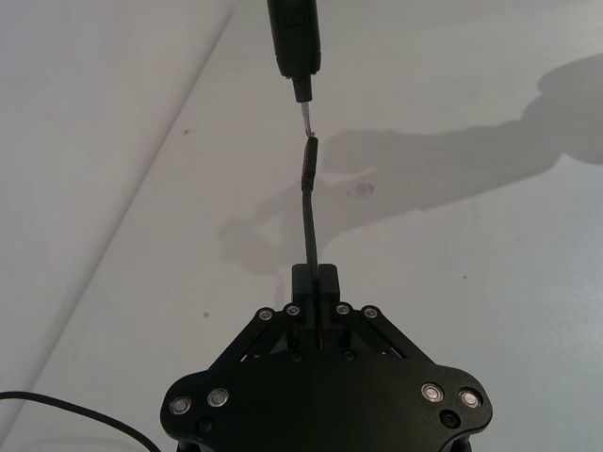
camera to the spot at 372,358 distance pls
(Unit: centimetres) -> 11.5
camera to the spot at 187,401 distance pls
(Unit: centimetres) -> 10.4
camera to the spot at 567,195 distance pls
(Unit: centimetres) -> 29.8
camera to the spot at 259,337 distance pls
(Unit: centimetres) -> 14.2
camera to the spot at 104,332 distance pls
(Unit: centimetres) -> 32.2
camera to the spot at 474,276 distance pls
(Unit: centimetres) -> 27.3
